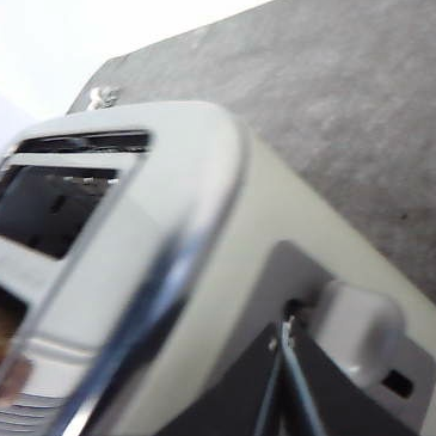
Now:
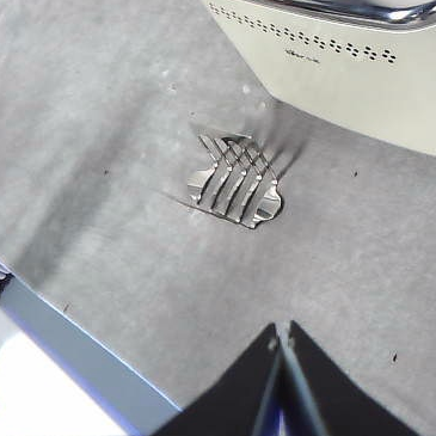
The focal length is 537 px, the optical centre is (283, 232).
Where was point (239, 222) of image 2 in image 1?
out of view
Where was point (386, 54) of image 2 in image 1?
out of view
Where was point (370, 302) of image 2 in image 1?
out of view
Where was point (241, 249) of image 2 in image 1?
out of view
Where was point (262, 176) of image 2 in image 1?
out of view
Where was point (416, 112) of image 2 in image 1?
out of view
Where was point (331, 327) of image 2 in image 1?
out of view
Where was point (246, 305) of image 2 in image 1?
out of view
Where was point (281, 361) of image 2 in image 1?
on the gripper
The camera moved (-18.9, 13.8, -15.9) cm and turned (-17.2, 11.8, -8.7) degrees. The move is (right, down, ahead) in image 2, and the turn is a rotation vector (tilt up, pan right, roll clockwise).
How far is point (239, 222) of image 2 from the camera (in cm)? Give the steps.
Same point in image 1: out of view, so can't triangulate
Depth ≈ 51.7 cm
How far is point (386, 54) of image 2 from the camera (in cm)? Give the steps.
Same point in image 1: out of view, so can't triangulate
Depth ≈ 33.3 cm
